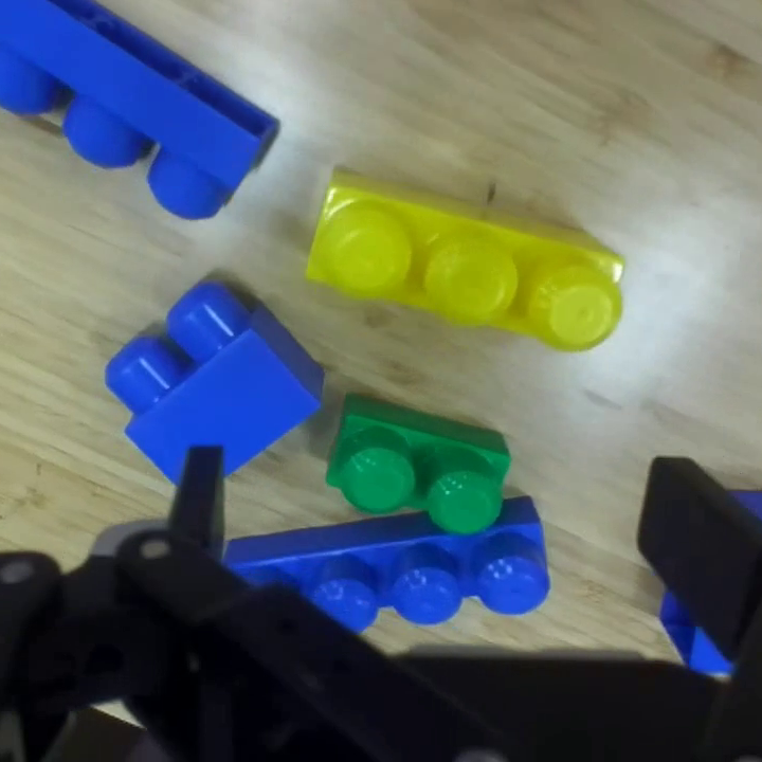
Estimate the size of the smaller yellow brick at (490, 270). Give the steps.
Real span ≈ 9.1 cm
Edges: (318, 226), (621, 304)
Span in the image = sqrt((621 - 318)^2 + (304 - 226)^2) = 313 px
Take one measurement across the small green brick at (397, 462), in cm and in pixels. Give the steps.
Real span ≈ 6.2 cm
Edges: (333, 445), (502, 491)
Span in the image = sqrt((502 - 333)^2 + (491 - 445)^2) = 175 px
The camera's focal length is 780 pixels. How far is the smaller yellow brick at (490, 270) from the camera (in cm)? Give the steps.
Depth = focal length * real span / span in the image = 780 * 9.1 / 313 = 22.7 cm
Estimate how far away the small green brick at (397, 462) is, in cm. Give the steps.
Depth = focal length * real span / span in the image = 780 * 6.2 / 175 = 27.6 cm
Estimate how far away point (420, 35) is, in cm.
25.2
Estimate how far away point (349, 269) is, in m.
0.223
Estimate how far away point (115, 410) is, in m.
0.311
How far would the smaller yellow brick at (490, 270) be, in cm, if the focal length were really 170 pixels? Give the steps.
Depth = focal length * real span / span in the image = 170 * 9.1 / 313 = 4.9 cm
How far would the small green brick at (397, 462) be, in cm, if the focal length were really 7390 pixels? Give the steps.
Depth = focal length * real span / span in the image = 7390 * 6.2 / 175 = 261.8 cm
